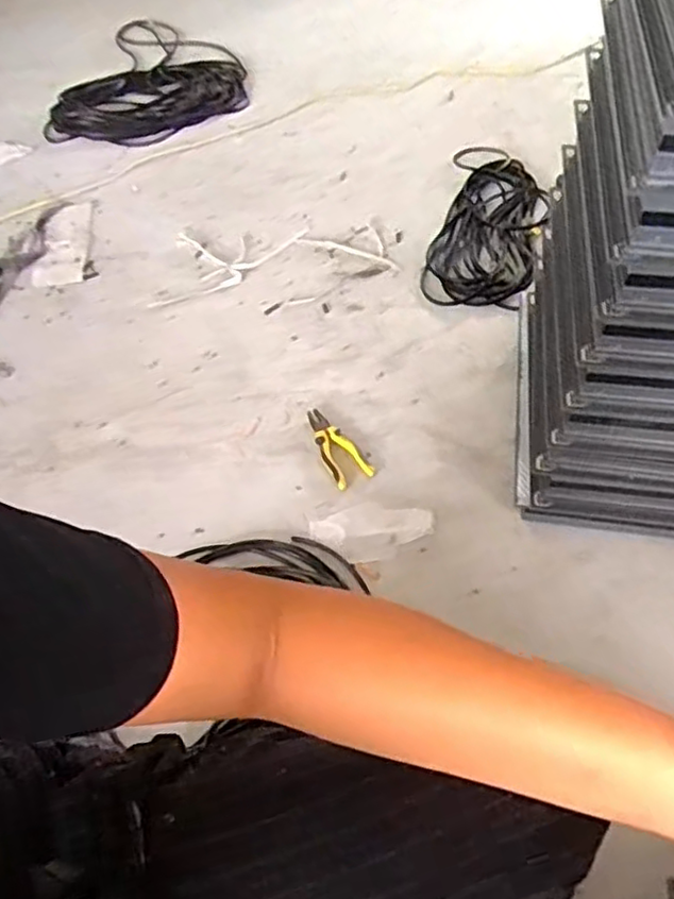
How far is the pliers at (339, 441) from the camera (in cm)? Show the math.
Edges: (307, 412), (347, 486)
Physical size parallel to the image plane ≈ 15.8 cm
Size in pixels = √((347 - 307)² + (486 - 412)²) = 84 px
Focal length ≈ 710 px
Distance from the camera = focal length · physical size / size in pixels = 710 · 15.8 / 84 = 133.5 cm
